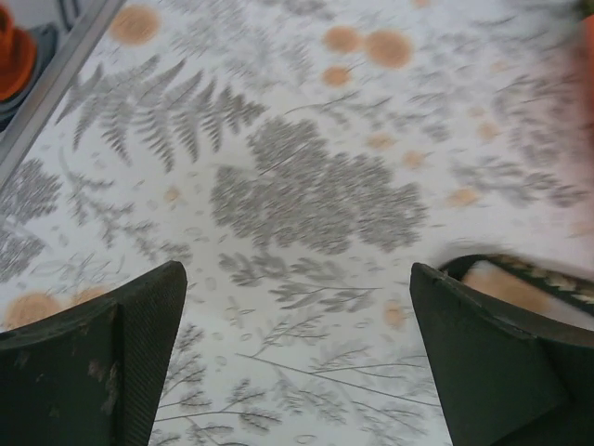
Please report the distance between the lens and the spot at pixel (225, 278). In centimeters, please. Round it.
roughly 25 cm
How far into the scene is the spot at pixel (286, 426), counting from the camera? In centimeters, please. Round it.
roughly 22 cm
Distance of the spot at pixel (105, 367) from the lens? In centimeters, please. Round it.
roughly 9 cm
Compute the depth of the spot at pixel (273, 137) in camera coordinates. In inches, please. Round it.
roughly 11 in
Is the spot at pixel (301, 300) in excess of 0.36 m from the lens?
no
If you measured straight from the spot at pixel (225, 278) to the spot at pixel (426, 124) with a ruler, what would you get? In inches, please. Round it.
roughly 8 in
